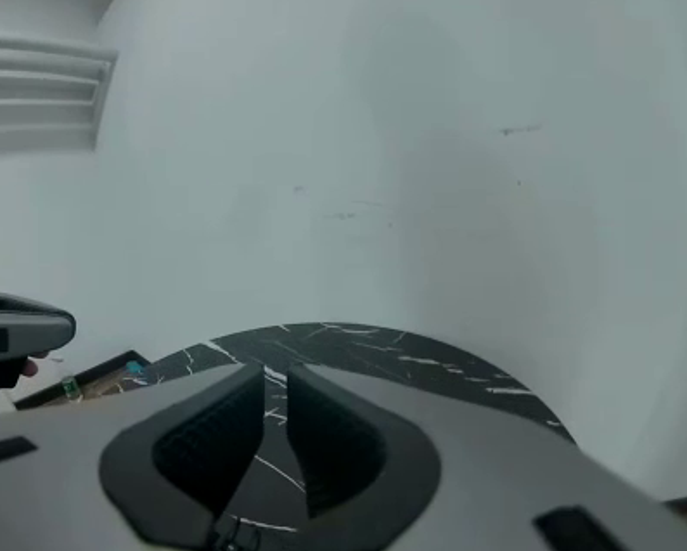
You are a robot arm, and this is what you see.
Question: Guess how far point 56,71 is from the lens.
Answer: 571mm from the camera.

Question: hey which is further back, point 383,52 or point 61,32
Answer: Point 61,32.

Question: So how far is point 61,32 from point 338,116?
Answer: approx 2003mm

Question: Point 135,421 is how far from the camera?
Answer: About 50mm from the camera.

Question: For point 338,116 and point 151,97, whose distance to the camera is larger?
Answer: Point 151,97, by depth.

